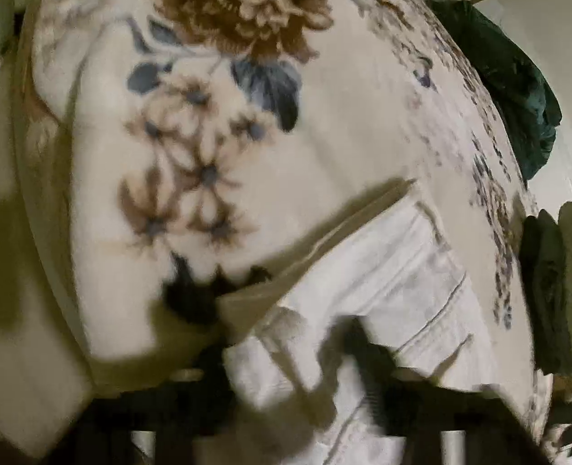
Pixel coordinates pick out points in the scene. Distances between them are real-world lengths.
<question>How far apart, point to point, are the spot at (247, 83) and the spot at (151, 330)?</question>
<answer>5.6 inches</answer>
<question>Tell me if the spot at (314, 141) is farther away than the spot at (151, 330). Write 1 for yes and 0 for no.</question>
<answer>1</answer>
<question>In the actual world, the spot at (276, 72) is how far from the spot at (158, 405)?</question>
<answer>7.3 inches</answer>
<question>Measure the straight-line distance from the spot at (501, 177) to the spot at (314, 141).</question>
<answer>16.9 inches</answer>
<question>Along the viewing direction, how far away is the spot at (357, 194)?</question>
<answer>6.6 inches</answer>
<question>Give the depth of the spot at (247, 83) relative to the camera.</question>
<answer>5.9 inches</answer>
<question>Please tell me the depth of the spot at (158, 405) as seen from the camera.</question>
<answer>2.4 inches</answer>
